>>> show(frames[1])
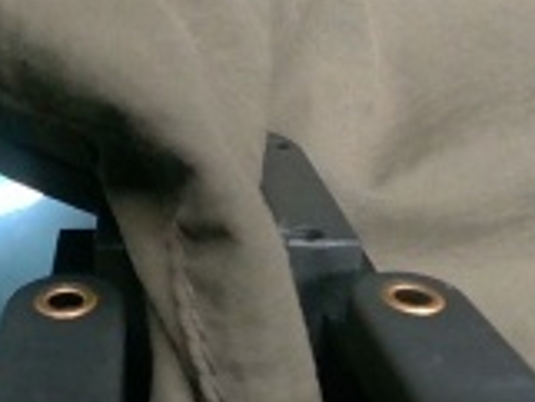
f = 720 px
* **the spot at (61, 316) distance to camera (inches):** 3
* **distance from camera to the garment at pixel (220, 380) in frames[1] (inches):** 3
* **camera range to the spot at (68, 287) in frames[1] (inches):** 3
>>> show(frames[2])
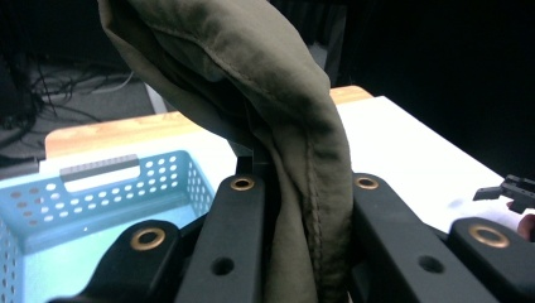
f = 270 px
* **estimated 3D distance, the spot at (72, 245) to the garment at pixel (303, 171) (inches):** 15
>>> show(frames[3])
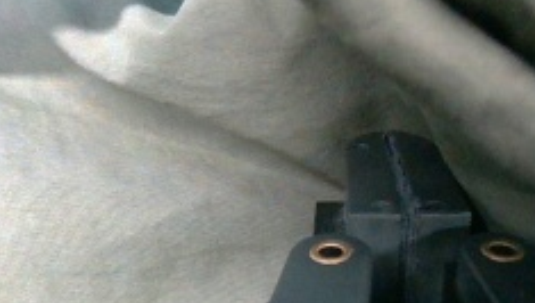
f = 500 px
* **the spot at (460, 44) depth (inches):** 3
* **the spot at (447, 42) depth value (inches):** 3
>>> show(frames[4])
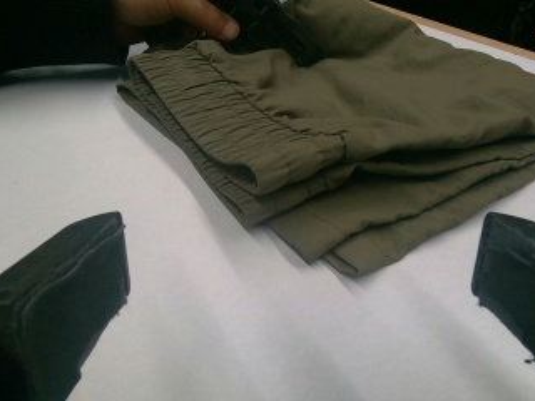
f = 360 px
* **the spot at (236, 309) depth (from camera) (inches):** 6
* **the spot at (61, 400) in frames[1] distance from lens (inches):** 2
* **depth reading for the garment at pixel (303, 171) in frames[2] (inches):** 3
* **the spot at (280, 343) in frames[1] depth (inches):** 3
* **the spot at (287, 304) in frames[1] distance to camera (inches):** 3
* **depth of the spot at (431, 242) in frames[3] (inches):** 3
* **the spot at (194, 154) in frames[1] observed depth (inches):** 3
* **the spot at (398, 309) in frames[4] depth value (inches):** 6
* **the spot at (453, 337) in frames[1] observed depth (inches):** 3
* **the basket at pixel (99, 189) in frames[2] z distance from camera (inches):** 13
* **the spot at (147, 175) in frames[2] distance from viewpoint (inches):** 14
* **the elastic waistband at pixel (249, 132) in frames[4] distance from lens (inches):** 8
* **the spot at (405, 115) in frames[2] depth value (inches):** 29
